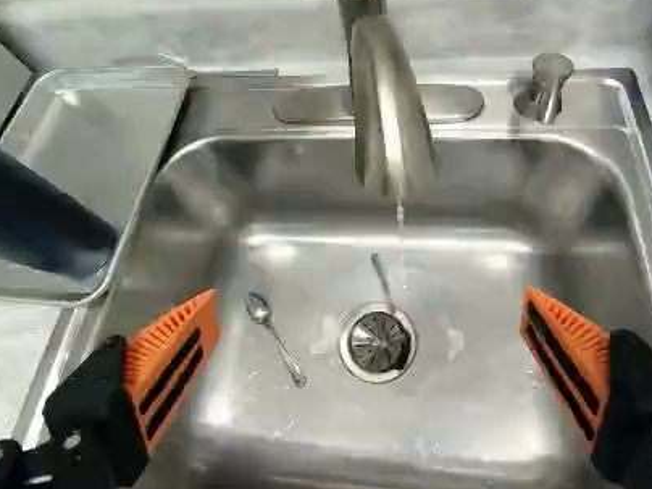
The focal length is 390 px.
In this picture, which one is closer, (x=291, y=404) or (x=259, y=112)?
(x=259, y=112)

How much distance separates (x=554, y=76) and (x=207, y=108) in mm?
420

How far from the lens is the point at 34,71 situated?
0.59 meters

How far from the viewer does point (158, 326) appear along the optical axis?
157 millimetres

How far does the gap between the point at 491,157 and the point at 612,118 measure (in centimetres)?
13.8

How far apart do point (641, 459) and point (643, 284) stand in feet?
1.04

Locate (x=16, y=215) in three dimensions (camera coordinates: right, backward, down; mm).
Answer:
(-254, -344, -26)

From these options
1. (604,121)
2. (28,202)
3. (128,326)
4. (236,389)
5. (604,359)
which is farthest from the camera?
(236,389)

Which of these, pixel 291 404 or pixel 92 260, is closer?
pixel 92 260

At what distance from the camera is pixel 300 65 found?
1.681 feet

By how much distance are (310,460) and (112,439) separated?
0.45 m

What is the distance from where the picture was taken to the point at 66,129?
0.56m

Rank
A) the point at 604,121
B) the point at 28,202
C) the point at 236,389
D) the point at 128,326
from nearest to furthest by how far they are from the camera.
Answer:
the point at 28,202 → the point at 604,121 → the point at 128,326 → the point at 236,389

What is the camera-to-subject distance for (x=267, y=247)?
64.3cm

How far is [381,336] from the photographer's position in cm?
57.0

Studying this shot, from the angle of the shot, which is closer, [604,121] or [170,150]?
[604,121]

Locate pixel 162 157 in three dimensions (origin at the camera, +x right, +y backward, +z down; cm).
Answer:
(-20.0, -49.2, -10.9)

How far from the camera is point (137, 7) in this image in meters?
0.48

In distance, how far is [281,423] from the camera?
55.0cm

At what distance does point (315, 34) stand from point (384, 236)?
30.7cm

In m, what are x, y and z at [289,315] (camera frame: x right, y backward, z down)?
(-0.053, -0.605, 0.105)

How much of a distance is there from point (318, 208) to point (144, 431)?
0.49 meters

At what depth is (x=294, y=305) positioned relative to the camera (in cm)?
60.8
